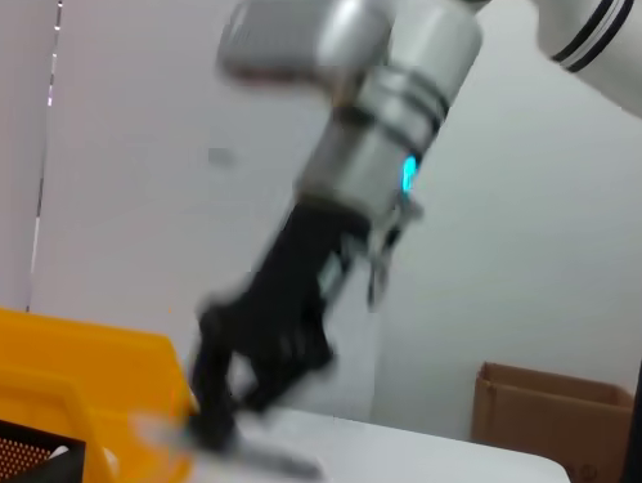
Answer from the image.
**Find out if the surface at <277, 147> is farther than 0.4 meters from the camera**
Yes.

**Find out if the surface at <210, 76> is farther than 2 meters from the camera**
No.

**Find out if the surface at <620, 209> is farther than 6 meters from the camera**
No.

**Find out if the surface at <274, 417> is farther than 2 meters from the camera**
No.

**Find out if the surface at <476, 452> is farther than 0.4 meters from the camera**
Yes.

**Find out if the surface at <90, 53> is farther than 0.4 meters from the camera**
Yes.

